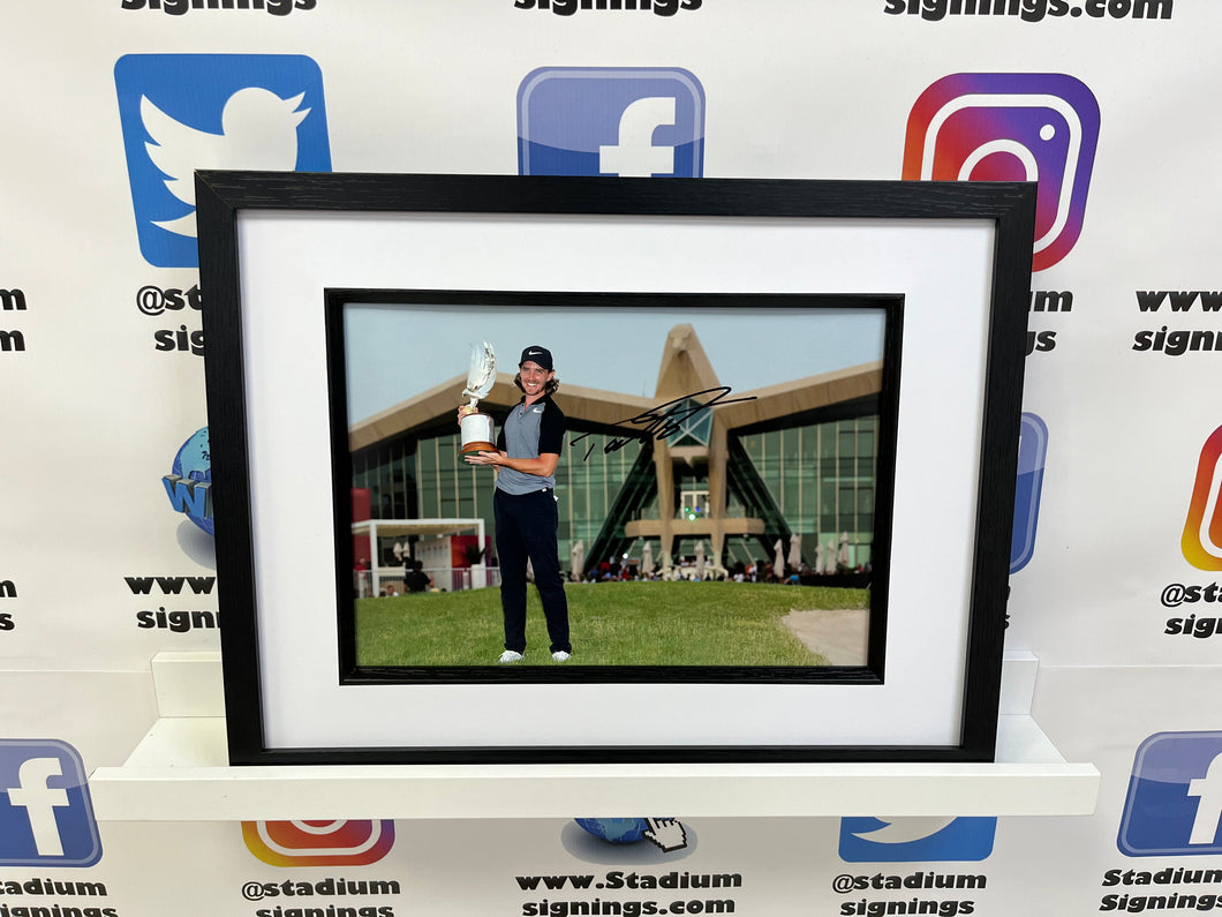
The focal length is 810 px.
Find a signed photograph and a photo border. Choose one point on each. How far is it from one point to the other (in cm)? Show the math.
Signed photograph: at (610, 486), depth ≈ 46.3 cm
Photo border: at (612, 202), depth ≈ 42.7 cm
Gap across the image ≈ 15.0 cm
Depth gap = 46.3 − 42.7 = 3.6 cm
Distance = √(gap across the image² + depth gap²) = √(15.0² + 3.6²) = 15.4 cm
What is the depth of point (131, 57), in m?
0.46
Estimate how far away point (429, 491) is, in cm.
46.0
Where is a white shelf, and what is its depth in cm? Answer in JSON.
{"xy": [573, 793], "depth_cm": 44.7}
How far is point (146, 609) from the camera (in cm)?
51.0
